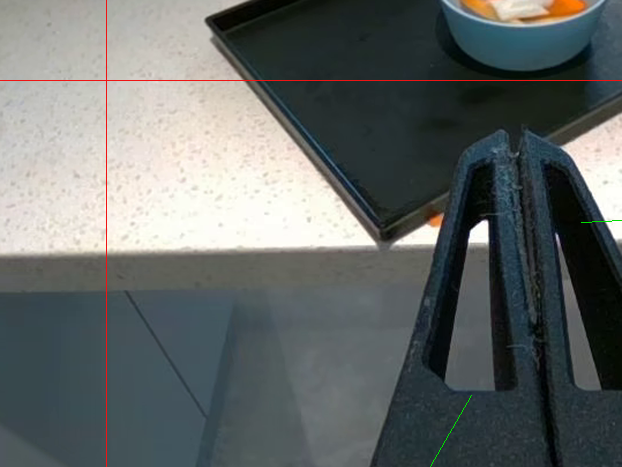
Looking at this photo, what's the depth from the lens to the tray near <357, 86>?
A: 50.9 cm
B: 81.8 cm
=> A
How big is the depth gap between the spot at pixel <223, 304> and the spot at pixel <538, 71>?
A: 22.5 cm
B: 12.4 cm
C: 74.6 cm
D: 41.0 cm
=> C
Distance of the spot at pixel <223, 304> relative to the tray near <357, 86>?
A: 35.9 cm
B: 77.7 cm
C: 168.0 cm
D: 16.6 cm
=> B
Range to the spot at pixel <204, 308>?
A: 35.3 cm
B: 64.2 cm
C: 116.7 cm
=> C
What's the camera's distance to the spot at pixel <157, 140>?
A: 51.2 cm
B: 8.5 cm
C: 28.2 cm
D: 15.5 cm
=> A
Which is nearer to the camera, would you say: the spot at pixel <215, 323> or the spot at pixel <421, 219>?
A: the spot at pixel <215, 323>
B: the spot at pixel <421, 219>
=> B
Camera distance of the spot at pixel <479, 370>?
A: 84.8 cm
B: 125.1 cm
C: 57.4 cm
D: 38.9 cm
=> B
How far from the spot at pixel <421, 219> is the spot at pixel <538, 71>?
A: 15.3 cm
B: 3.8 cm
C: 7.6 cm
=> A
